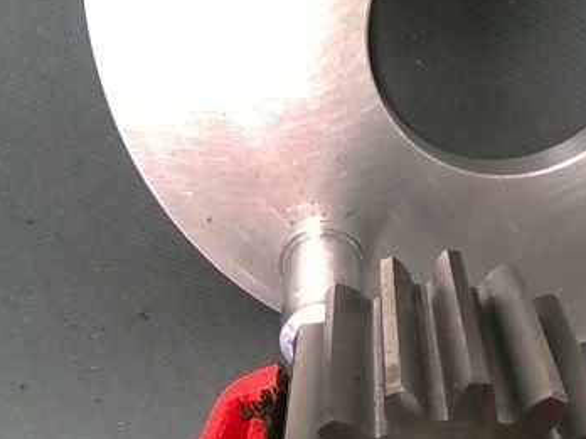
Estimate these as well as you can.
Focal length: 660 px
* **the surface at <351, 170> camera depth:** 12 centimeters.
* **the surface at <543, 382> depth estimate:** 7 centimeters.
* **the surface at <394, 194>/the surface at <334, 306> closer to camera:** The surface at <334, 306>.
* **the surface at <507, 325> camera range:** 7 centimeters.
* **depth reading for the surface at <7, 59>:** 12 centimeters.
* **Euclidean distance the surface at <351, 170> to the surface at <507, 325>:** 5 centimeters.
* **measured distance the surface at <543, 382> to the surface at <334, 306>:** 3 centimeters.
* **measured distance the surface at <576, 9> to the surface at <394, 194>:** 4 centimeters.
